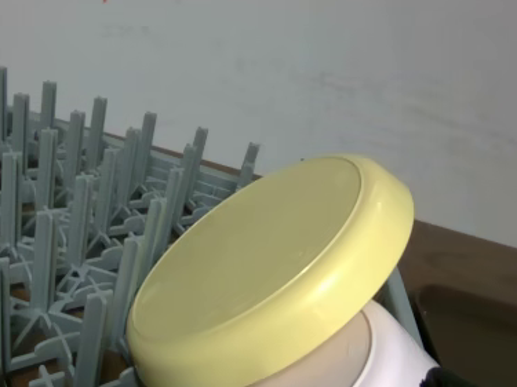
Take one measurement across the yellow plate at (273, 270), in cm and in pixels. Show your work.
Real size ≈ 15.9 cm
Opposite edges: (140, 373), (395, 178)
Size in pixels = √((395 - 140)² + (373 - 178)²) = 321 px
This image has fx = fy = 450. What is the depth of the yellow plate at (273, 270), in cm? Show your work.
Depth = focal length · real size / size in pixels = 450 · 15.9 / 321 = 22.3 cm
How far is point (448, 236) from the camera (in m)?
0.607
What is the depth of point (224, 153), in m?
0.606
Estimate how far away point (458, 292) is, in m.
0.458
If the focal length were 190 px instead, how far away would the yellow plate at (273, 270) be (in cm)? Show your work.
Depth = focal length · real size / size in pixels = 190 · 15.9 / 321 = 9.4 cm
